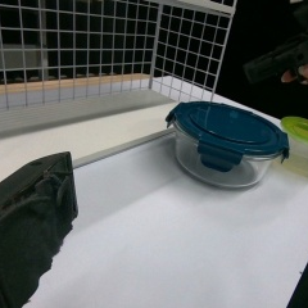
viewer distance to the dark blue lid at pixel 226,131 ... 33.0 centimetres
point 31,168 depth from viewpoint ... 8.2 centimetres
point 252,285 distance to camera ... 22.3 centimetres
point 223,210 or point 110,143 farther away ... Point 110,143
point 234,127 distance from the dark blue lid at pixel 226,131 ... 2.0 centimetres
